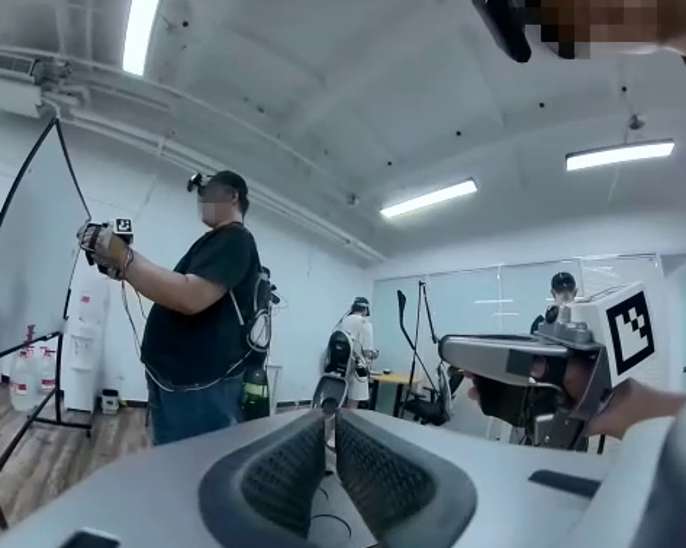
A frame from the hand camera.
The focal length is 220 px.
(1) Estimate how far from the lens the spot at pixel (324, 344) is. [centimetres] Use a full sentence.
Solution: The range from the camera to the spot at pixel (324, 344) is 395 cm.
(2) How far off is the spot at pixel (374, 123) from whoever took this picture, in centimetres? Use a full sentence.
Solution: In camera coordinates, the spot at pixel (374, 123) has a depth of 296 cm.
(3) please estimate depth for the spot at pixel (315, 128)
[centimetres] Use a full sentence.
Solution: The estimated depth of the spot at pixel (315, 128) from the camera is 310 cm.
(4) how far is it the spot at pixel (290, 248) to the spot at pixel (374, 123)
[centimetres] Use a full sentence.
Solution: The direct distance between the spot at pixel (290, 248) and the spot at pixel (374, 123) works out to 237 cm.
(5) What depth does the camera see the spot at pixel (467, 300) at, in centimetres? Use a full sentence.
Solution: Along the camera's viewing axis, the spot at pixel (467, 300) is 341 cm out.
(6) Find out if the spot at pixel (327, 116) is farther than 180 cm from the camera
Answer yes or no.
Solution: yes
